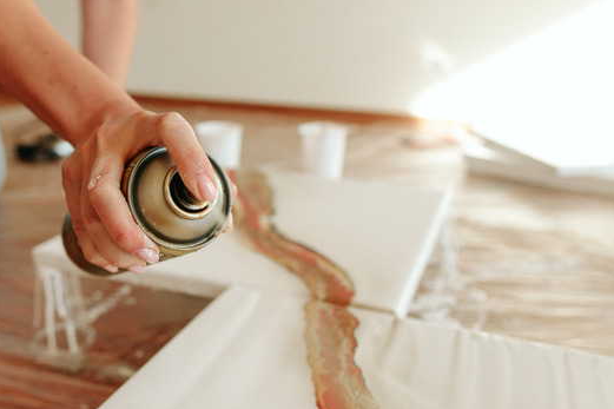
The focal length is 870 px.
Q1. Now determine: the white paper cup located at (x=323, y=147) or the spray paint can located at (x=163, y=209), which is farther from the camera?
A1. The white paper cup

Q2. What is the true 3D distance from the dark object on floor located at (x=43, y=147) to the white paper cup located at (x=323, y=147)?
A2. 53.4 centimeters

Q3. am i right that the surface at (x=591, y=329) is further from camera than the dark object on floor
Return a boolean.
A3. False

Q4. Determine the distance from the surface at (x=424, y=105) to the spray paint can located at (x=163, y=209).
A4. 130.9 centimeters

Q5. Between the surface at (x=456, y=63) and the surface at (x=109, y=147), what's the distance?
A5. 129.4 centimeters

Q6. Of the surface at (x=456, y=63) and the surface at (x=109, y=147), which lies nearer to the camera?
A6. The surface at (x=109, y=147)

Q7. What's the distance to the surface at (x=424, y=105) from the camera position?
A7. 182.0 centimeters

